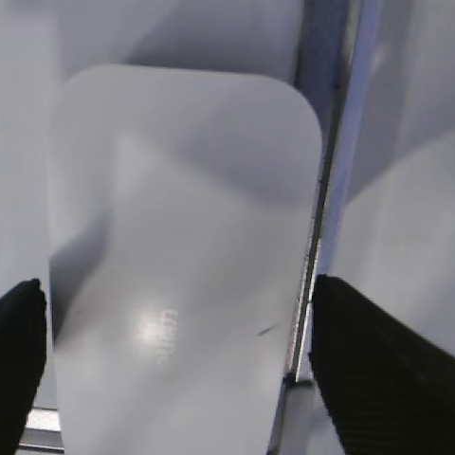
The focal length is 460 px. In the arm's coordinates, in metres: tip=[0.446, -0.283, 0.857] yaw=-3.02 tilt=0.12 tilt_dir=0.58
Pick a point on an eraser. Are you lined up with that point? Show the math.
Eraser: pixel (178, 266)
Spot straight below the gripper: (175, 307)
Gap right in the picture ~ 0.001 m
Gap up in the picture ~ 0.017 m
Picture right, in the arm's axes = (cos(yaw), sin(yaw)) = (cos(-3.02), sin(-3.02)) = (-0.993, -0.121)
Picture up, in the arm's axes = (-sin(yaw), cos(yaw)) = (0.121, -0.993)
Move = gap right * picture right + gap up * picture up = 0.001 * (-0.993, -0.121) + 0.017 * (0.121, -0.993) = (0.001, -0.017) m
Goal = tip + move = (0.446, -0.283) + (0.001, -0.017) = (0.447, -0.300) m
Length of the move = sqrt(0.001**2 + (-0.017)**2) = 0.017 m
Lined up (within 0.02 m)? 0.017 < 0.02, so yes
